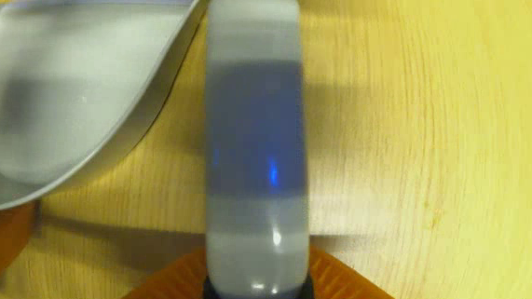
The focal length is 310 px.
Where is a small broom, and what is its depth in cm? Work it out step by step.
Pixel: (255, 145)
Opposite edges: (207, 225), (307, 224)
Span in the image = sqrt((307 - 207)^2 + (225 - 224)^2) = 100 px
Real span ≈ 3.5 cm
Depth = focal length * real span / span in the image = 310 * 3.5 / 100 = 10.8 cm
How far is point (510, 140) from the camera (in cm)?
14.4
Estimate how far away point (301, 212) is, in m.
0.103
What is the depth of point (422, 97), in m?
0.151
